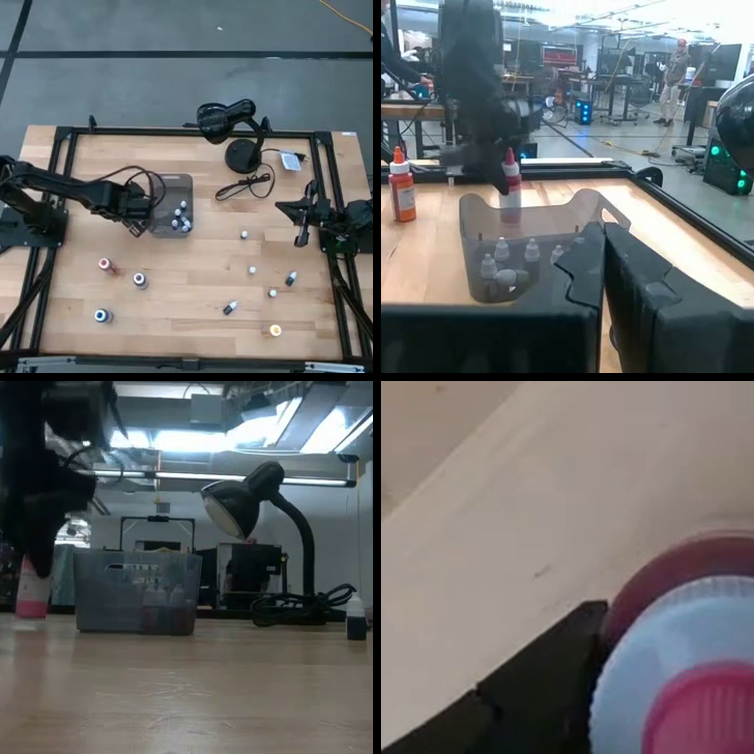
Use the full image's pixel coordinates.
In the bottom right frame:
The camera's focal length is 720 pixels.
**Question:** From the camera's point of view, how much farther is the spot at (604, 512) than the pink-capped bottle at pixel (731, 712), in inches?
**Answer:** 4.4 inches behind.

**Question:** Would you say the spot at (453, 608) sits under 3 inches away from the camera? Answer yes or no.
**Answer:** No.

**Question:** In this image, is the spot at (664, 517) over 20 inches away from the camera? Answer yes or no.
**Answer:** No.

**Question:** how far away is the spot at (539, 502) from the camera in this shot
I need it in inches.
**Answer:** Maybe 7.1 inches.

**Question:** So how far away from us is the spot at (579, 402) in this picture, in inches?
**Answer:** The depth is 6.8 inches.

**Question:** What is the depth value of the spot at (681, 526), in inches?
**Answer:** That's 6.7 inches.

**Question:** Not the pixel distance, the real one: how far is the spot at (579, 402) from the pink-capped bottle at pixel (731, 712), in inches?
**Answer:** approx 4.8 inches

